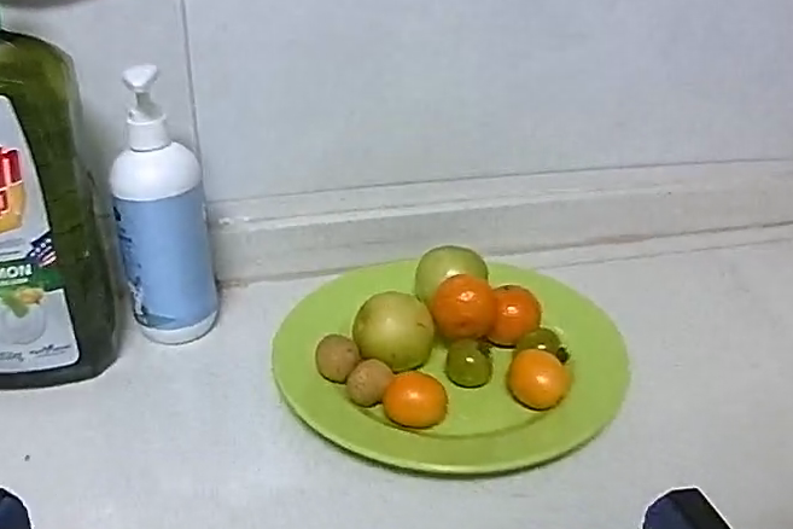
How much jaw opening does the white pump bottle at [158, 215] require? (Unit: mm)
Maybe 58 millimetres.
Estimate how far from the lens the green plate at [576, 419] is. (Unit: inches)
I'd estimate 15.6 inches.
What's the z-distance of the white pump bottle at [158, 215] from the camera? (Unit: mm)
The camera is 451 millimetres from the white pump bottle at [158, 215].
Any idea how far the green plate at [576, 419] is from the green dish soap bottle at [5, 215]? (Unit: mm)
I get 345 millimetres.
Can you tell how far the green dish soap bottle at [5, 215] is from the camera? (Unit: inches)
I'd estimate 15.6 inches.
